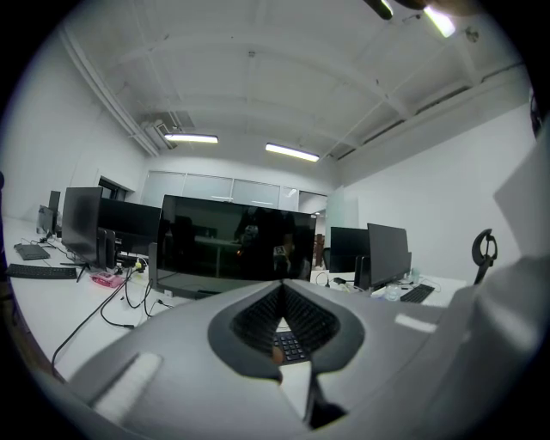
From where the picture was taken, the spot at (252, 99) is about 2.0 m away.
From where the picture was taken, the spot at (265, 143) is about 3.2 m away.
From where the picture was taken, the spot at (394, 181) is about 1.9 m away.
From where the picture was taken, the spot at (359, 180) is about 2.8 m away.
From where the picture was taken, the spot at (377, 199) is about 2.2 m away.
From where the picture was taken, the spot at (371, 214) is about 2.3 m away.
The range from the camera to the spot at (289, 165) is 3.3 m.
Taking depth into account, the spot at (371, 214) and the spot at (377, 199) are 0.3 m apart.
